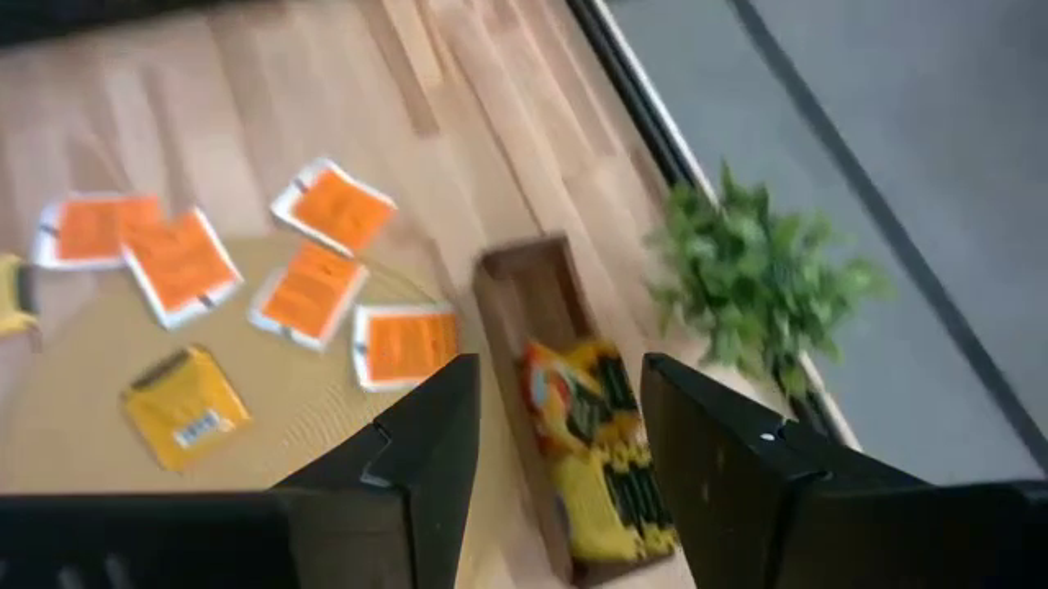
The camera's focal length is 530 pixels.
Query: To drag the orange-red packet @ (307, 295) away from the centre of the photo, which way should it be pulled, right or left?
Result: left
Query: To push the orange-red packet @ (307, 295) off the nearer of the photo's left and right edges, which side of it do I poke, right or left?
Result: right
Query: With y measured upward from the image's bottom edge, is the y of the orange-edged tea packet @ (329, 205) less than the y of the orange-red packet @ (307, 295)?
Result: no
